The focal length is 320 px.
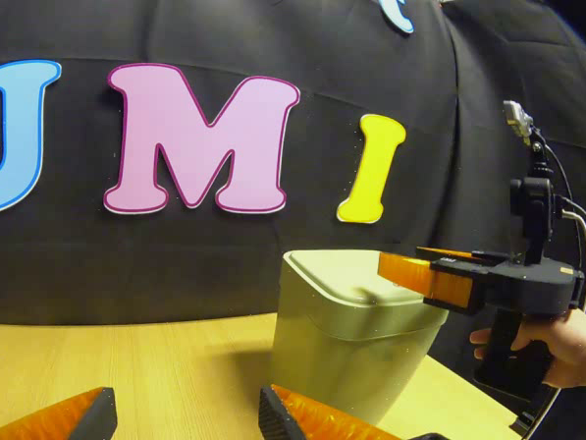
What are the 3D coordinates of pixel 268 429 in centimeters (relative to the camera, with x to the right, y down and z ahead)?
(-0.2, 10.8, 11.6)

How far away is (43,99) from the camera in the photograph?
0.341 m

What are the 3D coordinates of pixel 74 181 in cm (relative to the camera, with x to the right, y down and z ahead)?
(-34.1, -8.3, 41.1)

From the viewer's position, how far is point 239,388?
0.475m

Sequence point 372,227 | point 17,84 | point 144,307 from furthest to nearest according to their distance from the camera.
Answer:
point 372,227 → point 144,307 → point 17,84

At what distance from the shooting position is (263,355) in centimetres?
59.1

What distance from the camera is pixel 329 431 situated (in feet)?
0.317

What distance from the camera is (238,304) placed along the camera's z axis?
0.677 meters

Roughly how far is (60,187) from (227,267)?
372 millimetres

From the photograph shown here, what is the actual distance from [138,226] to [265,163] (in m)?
0.266

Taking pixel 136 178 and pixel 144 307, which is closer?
pixel 136 178

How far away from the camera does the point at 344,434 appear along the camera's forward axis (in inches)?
3.73

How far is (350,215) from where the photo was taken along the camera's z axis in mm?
708

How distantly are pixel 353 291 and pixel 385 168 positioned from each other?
0.477 m

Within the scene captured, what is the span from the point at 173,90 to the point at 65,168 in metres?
0.229

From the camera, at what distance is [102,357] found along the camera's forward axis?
46.6cm

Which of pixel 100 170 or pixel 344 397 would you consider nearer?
pixel 344 397

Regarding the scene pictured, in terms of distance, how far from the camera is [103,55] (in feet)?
1.227

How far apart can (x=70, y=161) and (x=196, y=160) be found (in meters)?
0.213

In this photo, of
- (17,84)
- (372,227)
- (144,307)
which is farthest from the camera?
(372,227)

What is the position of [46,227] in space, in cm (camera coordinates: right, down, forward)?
(-40.9, 0.3, 41.1)

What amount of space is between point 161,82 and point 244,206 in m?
0.295

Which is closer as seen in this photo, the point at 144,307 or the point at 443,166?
the point at 144,307
